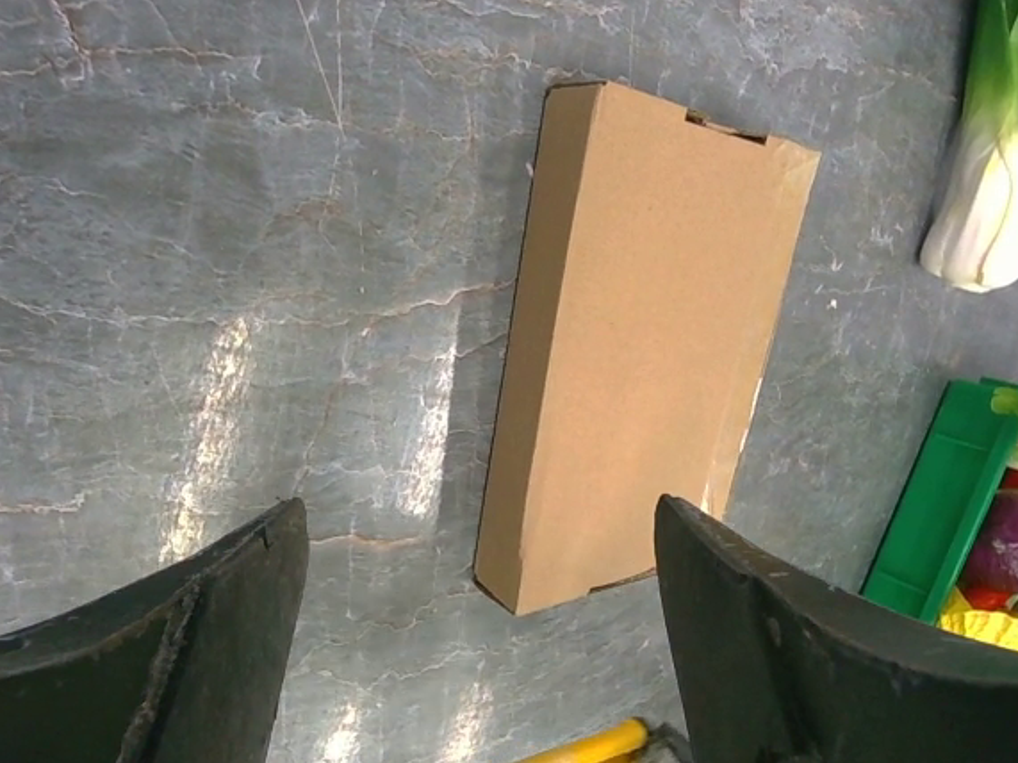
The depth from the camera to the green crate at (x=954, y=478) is 55.4 cm.
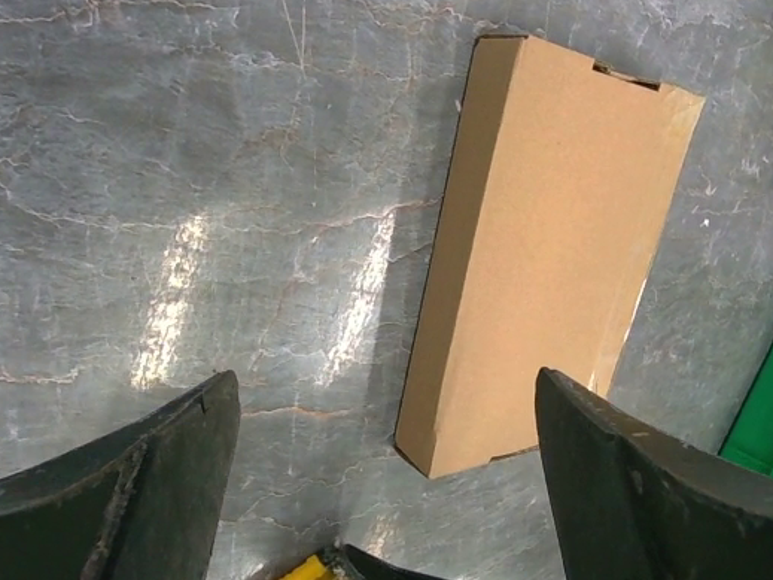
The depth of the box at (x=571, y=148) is 25.7 cm.
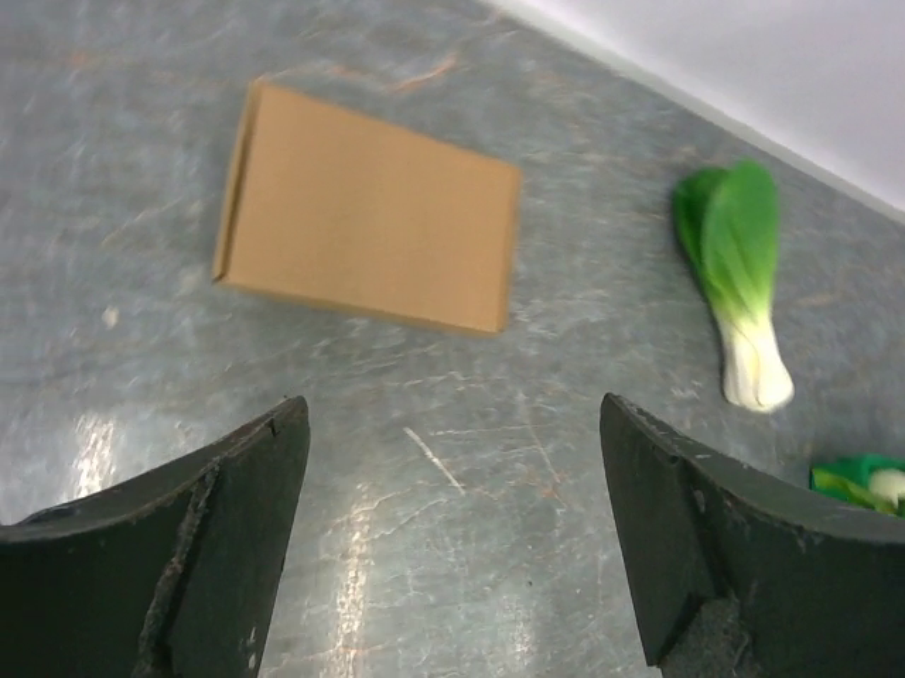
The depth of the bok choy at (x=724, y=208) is 50.6 cm.
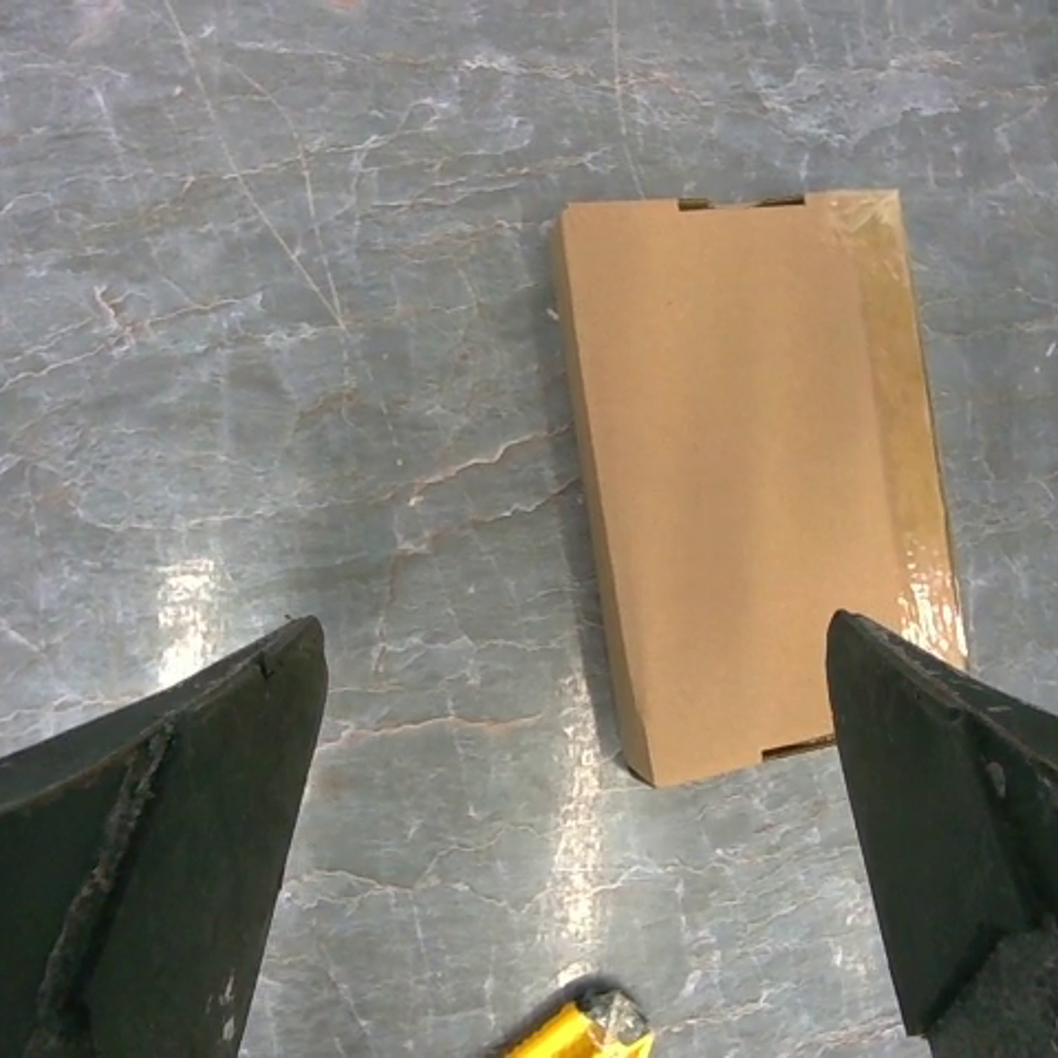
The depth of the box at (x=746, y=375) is 30.6 cm.
